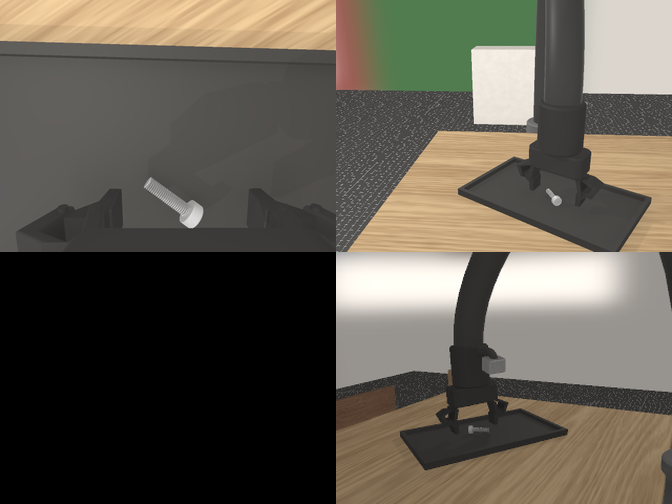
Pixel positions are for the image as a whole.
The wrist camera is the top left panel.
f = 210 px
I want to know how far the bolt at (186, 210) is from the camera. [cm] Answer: 12.7 cm
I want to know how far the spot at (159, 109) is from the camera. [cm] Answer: 12.8 cm
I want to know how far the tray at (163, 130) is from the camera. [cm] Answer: 13.0 cm
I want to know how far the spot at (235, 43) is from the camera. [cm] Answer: 12.4 cm
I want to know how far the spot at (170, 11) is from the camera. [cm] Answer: 12.2 cm
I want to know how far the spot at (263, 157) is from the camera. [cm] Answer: 13.2 cm
